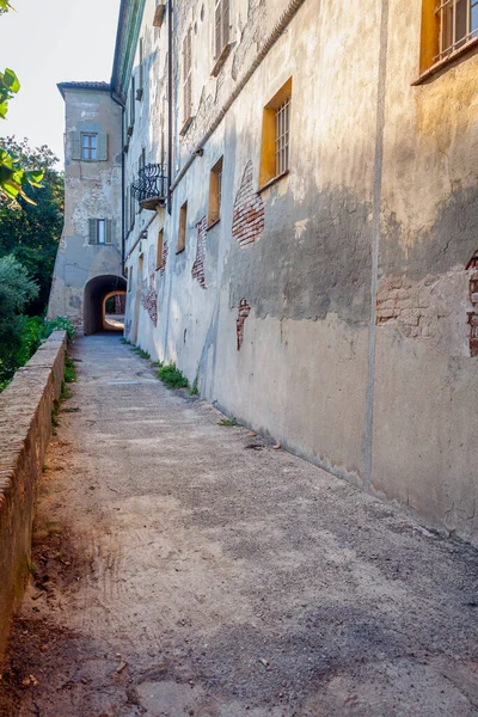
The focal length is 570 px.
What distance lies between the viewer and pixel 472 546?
3029 mm

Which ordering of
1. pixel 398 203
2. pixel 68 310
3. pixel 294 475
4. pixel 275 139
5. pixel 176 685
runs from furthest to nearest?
pixel 68 310 → pixel 275 139 → pixel 294 475 → pixel 398 203 → pixel 176 685

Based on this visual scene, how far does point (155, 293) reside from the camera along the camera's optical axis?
15031 mm

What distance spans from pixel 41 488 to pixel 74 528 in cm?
86

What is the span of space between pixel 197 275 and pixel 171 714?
8163mm

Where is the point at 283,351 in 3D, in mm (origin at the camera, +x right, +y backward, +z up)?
(444, -5637, 65)

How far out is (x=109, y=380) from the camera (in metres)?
10.6

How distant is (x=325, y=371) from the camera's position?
4.73 meters

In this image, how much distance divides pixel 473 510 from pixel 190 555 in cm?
153

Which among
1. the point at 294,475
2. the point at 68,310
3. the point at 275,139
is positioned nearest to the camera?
the point at 294,475

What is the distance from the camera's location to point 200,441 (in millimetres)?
5934

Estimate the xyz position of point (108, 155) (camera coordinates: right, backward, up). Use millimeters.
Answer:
(-5610, -24406, 8684)

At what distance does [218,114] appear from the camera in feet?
27.3

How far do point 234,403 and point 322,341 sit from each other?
2.53 m

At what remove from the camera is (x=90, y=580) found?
2.78m

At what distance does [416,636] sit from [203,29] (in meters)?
9.88

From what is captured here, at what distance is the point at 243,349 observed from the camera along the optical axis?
6895 millimetres

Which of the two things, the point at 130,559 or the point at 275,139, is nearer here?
the point at 130,559

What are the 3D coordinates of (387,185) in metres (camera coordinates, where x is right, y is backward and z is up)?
(1.00, -3.84, 1.16)

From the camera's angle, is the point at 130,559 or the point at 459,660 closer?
the point at 459,660

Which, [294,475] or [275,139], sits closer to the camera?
[294,475]

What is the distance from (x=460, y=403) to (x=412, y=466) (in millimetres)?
613

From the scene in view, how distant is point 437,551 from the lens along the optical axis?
3.07 meters
